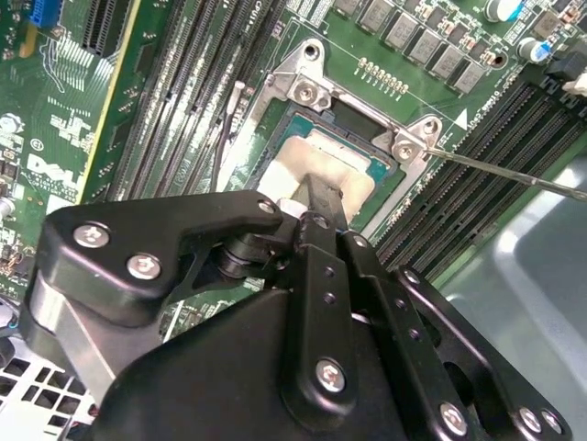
I'm trying to figure out if pixel x=473, y=118 or pixel x=102, y=375 is closer to the camera. Which?
pixel x=102, y=375
How far is pixel x=473, y=118 to pixel x=510, y=315 in inches? Just the number.
3
In this image, which is closer: pixel x=27, y=220 or pixel x=121, y=288?
pixel x=121, y=288
What depth does the camera see pixel x=490, y=201 at in inches? Just the number.
6
